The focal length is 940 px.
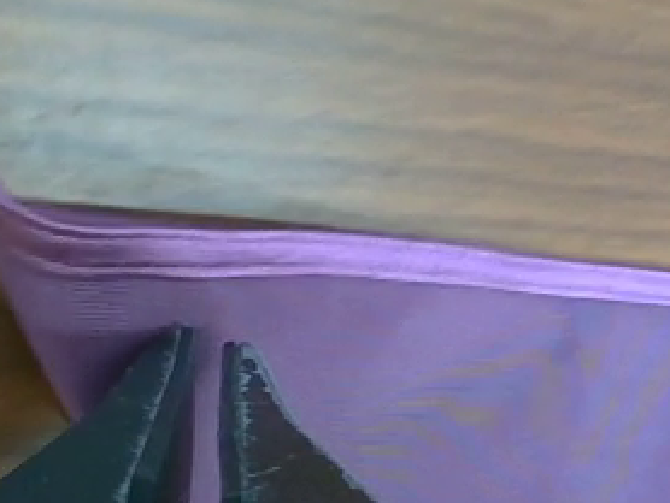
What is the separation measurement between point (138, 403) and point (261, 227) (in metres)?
0.062

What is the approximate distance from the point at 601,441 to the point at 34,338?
5.01 inches

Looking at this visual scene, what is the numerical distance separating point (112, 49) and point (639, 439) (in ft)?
0.479

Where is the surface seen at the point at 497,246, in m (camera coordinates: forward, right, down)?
(0.193, 0.032, -0.001)

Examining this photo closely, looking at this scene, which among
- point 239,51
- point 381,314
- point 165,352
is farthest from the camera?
point 381,314

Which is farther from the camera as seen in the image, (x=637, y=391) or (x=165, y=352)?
(x=637, y=391)

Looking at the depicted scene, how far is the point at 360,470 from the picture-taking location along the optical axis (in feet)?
0.607

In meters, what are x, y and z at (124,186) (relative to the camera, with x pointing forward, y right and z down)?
(0.154, -0.035, -0.011)

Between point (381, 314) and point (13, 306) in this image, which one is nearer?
point (13, 306)

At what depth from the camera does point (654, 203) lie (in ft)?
0.696

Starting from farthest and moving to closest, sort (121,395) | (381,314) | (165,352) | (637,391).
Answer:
(637,391) → (381,314) → (165,352) → (121,395)

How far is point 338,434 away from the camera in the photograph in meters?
0.181

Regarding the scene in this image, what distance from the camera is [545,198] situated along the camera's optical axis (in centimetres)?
19.7

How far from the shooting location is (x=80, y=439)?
9.9 centimetres

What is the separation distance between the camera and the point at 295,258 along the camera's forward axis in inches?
6.69

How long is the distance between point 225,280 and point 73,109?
39 mm

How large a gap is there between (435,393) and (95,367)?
7.0 cm

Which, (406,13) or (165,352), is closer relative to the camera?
(165,352)

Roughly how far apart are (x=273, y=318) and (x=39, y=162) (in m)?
0.050

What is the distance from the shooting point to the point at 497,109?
7.41 inches

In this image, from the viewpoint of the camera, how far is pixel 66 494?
3.32 inches

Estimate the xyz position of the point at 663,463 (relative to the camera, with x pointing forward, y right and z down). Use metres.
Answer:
(0.224, 0.075, 0.048)

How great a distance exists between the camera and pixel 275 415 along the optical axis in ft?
0.360
